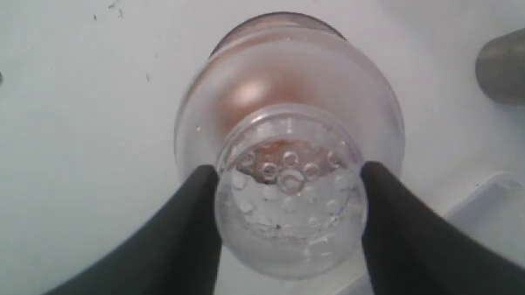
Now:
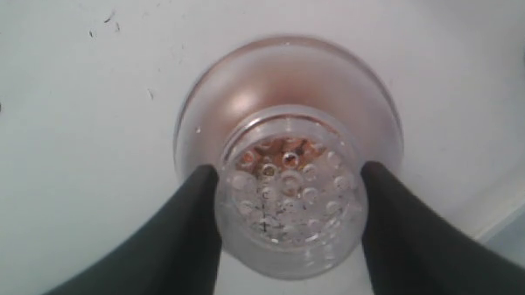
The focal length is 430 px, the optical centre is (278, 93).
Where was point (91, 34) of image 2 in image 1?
[95, 17]
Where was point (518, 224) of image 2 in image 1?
[467, 211]
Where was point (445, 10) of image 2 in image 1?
[410, 20]
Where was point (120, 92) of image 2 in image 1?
[117, 73]
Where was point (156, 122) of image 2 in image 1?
[149, 103]
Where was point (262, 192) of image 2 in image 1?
moved
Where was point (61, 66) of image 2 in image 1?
[63, 46]
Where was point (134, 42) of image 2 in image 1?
[134, 28]
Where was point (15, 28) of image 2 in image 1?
[21, 7]
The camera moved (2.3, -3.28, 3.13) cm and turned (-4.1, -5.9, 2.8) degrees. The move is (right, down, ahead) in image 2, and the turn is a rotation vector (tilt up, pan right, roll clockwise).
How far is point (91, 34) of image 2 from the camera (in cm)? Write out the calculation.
In image 1: (95, 17)
Lens distortion: small
With the camera's turn undone = (95, 17) rotated by (4.1, 5.9, -2.8) degrees = (139, -4)
Disparity in x = 139 - 91 = 48 px
Pixels from centre = 139 - 278 = -139 px
Depth = (focal length * move right - pixels from centre * move ahead) / disparity = (430 * 2.3 - (-139) * 3.13) / 48 = (989 - (-435.07)) / 48 = 1424.07 / 48 = 29.7 cm
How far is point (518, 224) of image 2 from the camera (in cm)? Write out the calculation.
In image 1: (467, 211)
Lens distortion: small
With the camera's turn undone = (467, 211) rotated by (4.1, 5.9, -2.8) degrees = (524, 173)
Disparity in y = 173 - 224 = -51 px
Pixels from centre = 173 - 93 = 80 px
Depth = (focal length * move down - pixels from centre * move ahead) / disparity = (430 * (-3.28) - 80 * 3.13) / (-51) = (-1410.4 - 250.4) / (-51) = -1660.8 / (-51) = 32.6 cm
